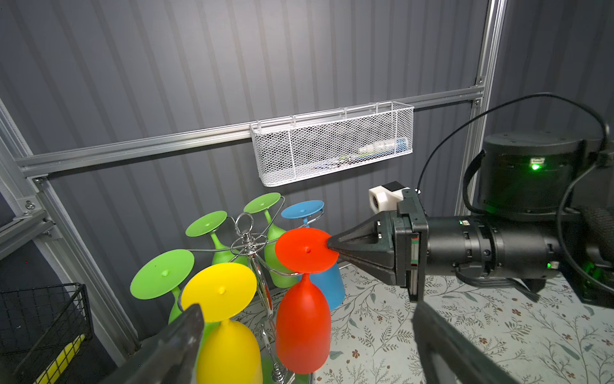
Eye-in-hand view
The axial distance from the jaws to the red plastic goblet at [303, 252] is 13 cm.
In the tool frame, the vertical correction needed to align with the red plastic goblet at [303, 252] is 8 cm down.
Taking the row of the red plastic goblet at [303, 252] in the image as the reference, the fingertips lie below it.
